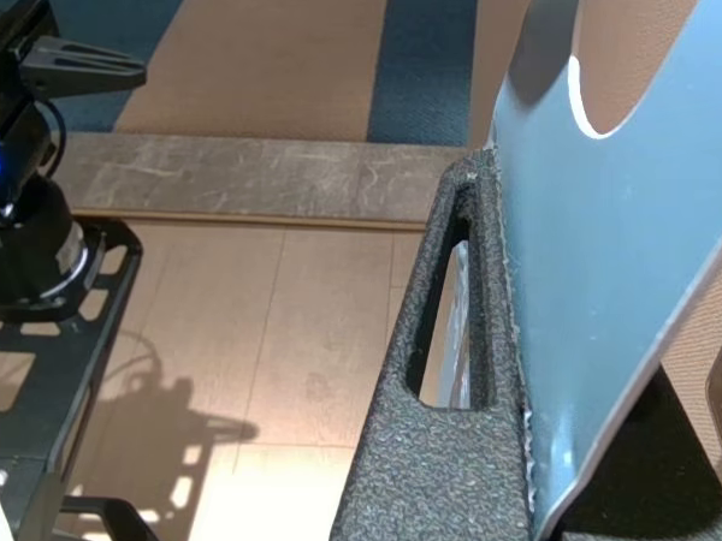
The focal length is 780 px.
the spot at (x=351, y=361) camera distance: 47.7 in
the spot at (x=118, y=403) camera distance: 48.3 in
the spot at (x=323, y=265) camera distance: 53.1 in
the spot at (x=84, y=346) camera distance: 24.5 in
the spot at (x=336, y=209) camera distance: 55.3 in
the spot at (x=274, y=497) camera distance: 42.6 in
